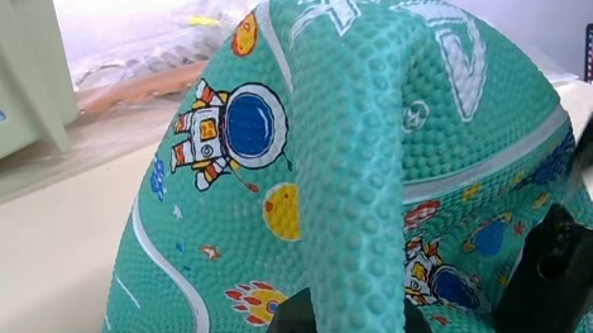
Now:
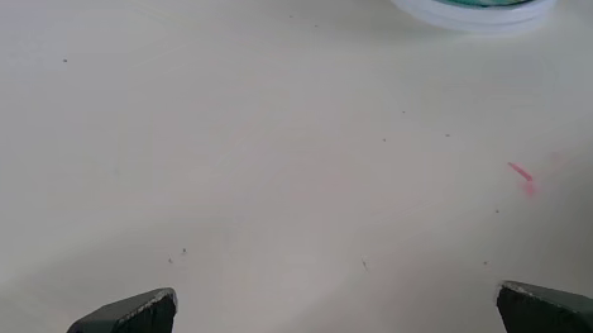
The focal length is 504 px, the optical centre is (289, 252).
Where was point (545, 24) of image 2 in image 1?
out of view
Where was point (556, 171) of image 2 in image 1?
out of view
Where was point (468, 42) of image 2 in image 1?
out of view
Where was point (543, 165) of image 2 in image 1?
out of view
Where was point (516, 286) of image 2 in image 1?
on the gripper
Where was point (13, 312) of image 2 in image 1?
out of view
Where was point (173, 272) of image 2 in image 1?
out of view
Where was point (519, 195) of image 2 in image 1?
out of view
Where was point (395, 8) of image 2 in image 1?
out of view
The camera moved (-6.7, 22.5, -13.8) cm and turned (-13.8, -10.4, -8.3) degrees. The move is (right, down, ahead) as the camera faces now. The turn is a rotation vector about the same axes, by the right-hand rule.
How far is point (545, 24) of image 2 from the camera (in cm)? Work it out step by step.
Match in image 1: out of view, so can't triangulate
Estimated depth ≈ 30.6 cm
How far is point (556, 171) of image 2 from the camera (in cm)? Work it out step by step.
Match in image 1: out of view, so can't triangulate
Estimated depth ≈ 22.6 cm
